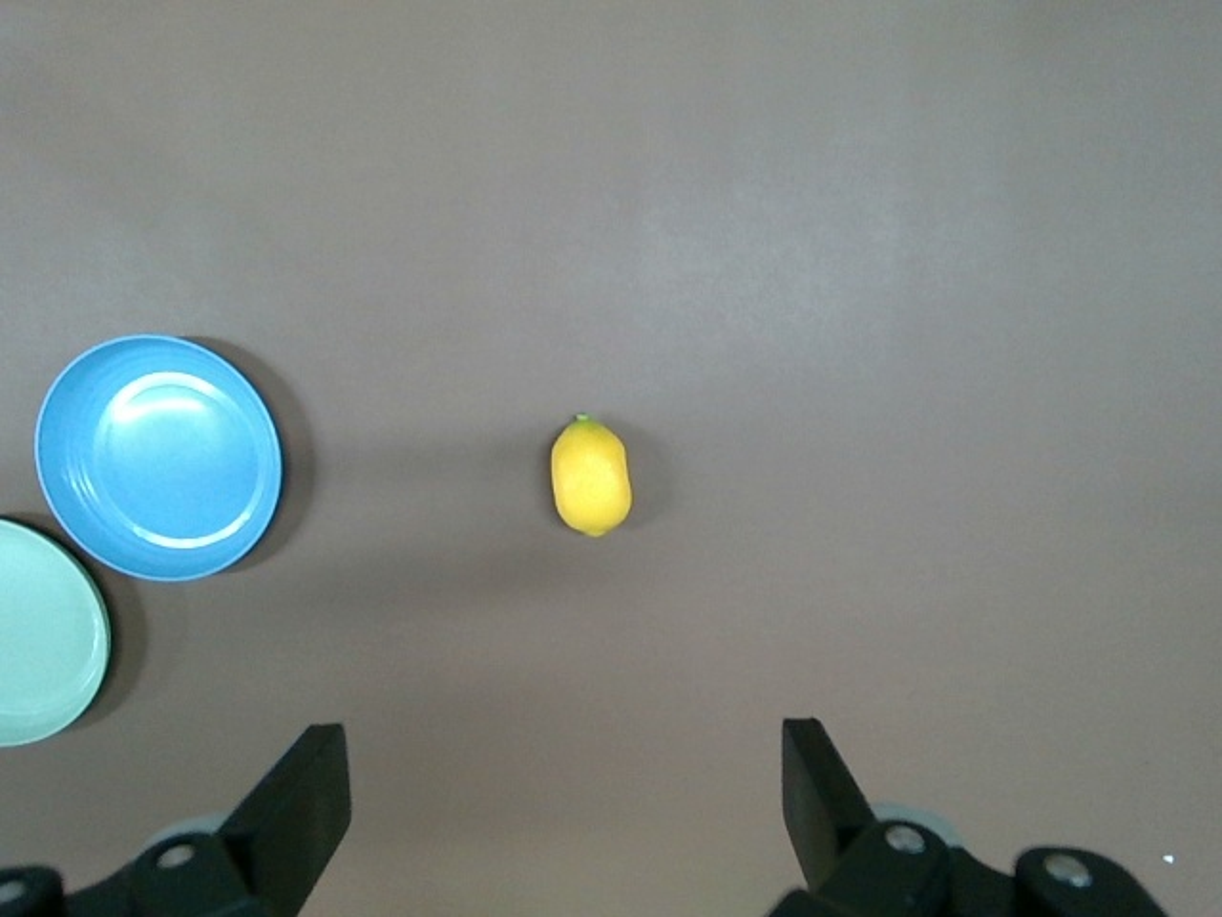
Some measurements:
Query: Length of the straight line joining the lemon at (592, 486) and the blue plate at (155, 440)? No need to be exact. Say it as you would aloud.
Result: thirty-six centimetres
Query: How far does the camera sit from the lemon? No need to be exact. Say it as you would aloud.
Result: fifty-four centimetres
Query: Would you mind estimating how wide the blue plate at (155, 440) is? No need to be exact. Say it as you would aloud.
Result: nineteen centimetres
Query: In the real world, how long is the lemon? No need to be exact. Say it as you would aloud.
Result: nine centimetres
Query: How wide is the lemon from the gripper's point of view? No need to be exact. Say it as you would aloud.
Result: six centimetres
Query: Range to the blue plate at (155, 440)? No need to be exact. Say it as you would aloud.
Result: fifty-nine centimetres
